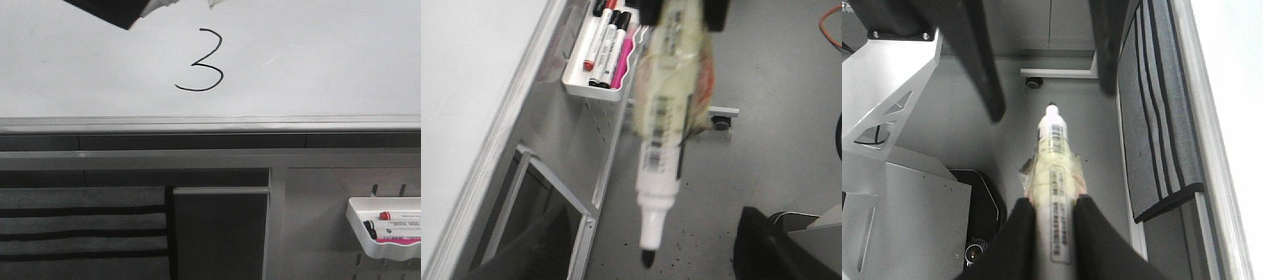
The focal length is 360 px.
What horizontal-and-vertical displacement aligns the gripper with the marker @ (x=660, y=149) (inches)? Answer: Right 0.1 inches, up 1.0 inches
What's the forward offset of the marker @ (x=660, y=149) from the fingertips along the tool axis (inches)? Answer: Roughly 0.4 inches
